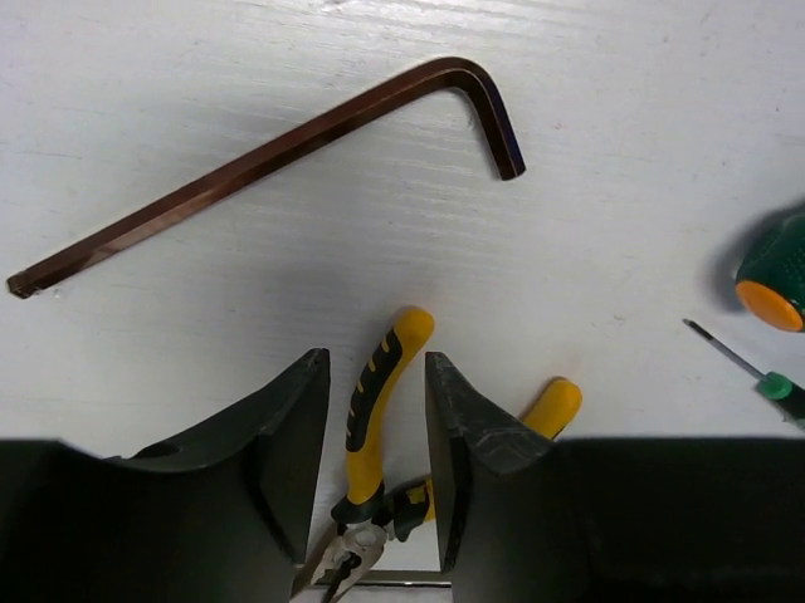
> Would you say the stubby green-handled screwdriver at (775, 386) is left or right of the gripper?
right
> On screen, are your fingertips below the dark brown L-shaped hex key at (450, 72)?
yes
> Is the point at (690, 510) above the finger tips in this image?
no
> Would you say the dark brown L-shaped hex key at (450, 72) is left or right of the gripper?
right
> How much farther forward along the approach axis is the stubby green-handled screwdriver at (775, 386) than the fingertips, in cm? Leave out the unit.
1.6
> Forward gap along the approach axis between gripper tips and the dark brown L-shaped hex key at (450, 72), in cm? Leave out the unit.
5.2
